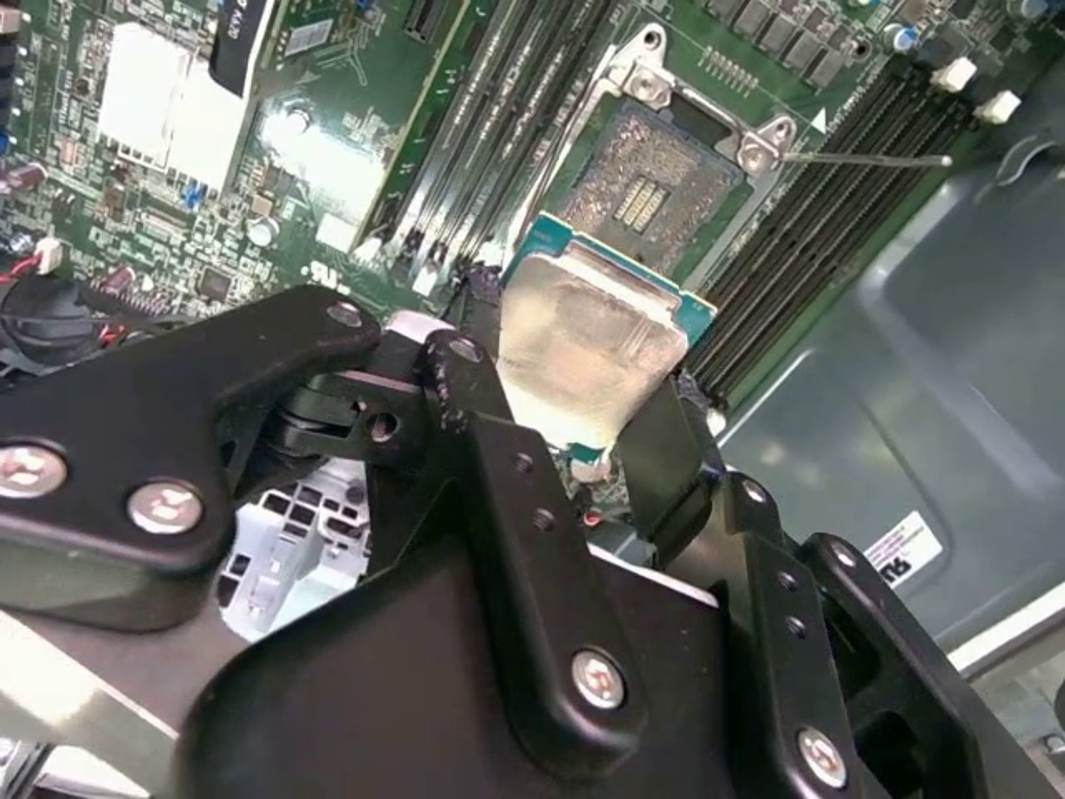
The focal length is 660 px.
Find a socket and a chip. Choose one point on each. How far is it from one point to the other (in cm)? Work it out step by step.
Socket: pixel (656, 182), depth ≈ 23.7 cm
Chip: pixel (593, 340), depth ≈ 14.5 cm
Difference in the image plane ≈ 7.2 cm
Depth difference = 23.7 - 14.5 = 9.2 cm
Total distance = √(difference in the image plane² + depth difference²) = √(7.2² + 9.2²) = 11.7 cm
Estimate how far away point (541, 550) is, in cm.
7.4
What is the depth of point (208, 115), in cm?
22.3
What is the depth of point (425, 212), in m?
0.25
